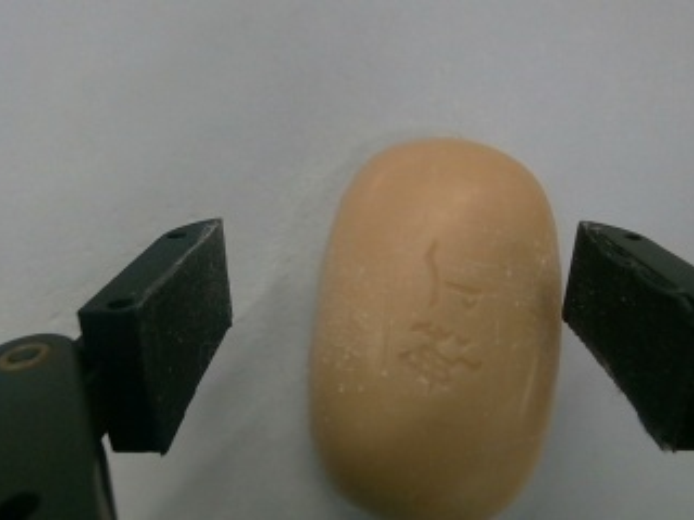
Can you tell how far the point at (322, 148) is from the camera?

0.139 m

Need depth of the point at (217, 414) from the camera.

0.126 m

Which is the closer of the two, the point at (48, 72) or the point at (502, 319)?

the point at (502, 319)

